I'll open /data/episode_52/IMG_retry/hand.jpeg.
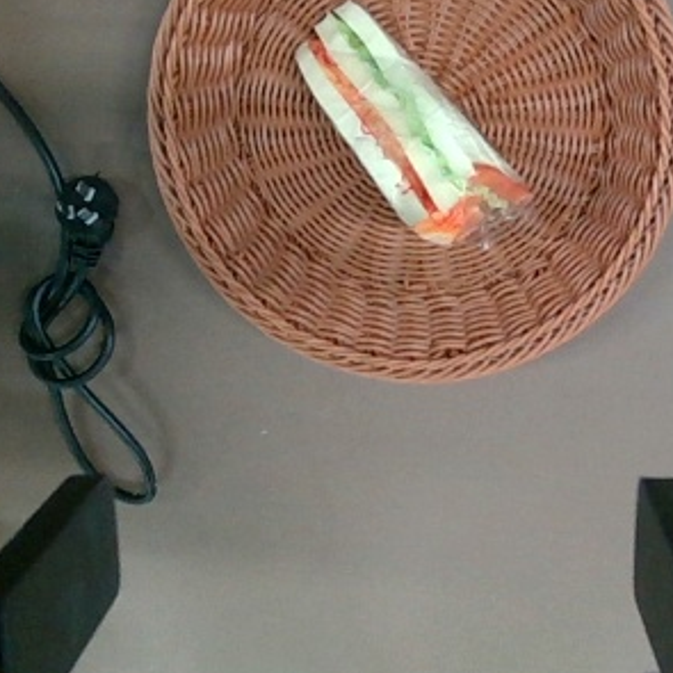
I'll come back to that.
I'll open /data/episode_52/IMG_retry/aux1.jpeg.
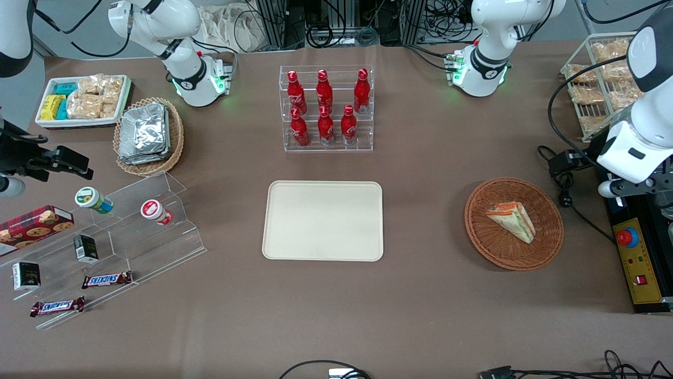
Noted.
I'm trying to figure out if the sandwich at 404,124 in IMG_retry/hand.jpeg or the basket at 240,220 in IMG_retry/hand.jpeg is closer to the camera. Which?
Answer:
the sandwich
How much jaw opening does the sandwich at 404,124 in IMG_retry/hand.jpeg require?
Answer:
approx. 5.3 centimeters
